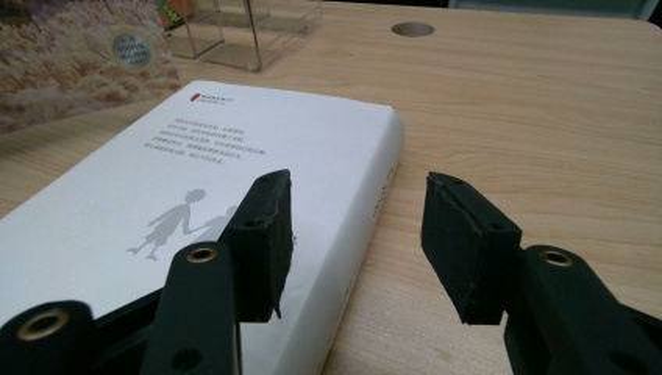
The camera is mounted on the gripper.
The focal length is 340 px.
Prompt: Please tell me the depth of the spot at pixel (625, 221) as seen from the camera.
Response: I'd say 17.9cm.

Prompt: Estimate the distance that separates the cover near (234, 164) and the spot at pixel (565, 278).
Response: Roughly 14.2cm in a straight line.

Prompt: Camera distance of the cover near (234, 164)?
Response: It's roughly 16.8cm from the lens.

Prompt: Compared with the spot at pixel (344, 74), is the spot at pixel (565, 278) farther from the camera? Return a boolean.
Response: False

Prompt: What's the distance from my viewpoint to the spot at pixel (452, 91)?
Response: It's 28.6cm away.

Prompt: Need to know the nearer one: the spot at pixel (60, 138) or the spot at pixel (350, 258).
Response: The closer one is the spot at pixel (350, 258).

